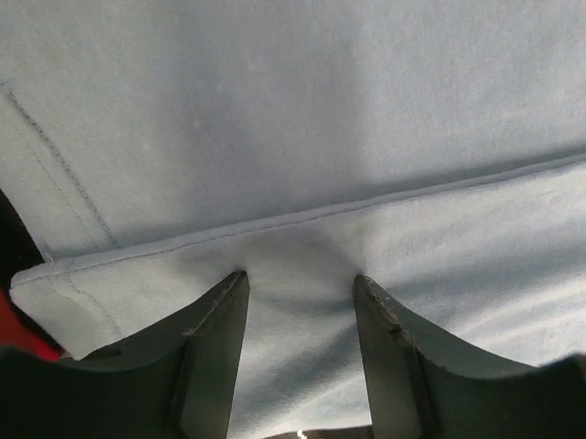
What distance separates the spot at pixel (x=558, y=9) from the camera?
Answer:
10.9 cm
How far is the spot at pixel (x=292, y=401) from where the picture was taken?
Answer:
17.2 cm
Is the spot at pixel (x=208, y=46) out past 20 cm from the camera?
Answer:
No
